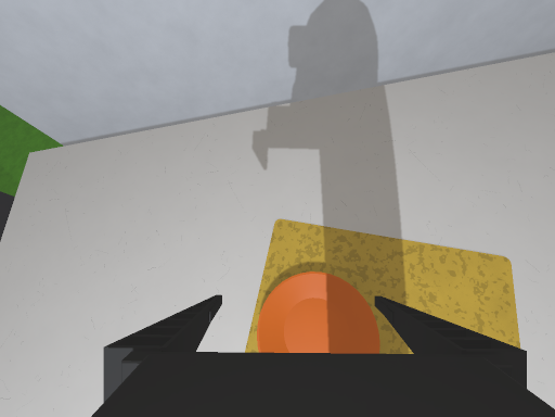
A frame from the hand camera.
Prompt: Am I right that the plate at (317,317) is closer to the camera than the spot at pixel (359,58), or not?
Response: Yes

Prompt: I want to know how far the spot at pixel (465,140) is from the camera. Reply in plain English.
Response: Depth: 42.7 cm.

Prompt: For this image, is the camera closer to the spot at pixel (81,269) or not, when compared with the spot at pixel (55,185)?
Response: Yes

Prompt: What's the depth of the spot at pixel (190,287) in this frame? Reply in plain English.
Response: The depth is 39.4 cm.

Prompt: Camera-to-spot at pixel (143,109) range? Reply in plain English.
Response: The depth is 57.6 cm.

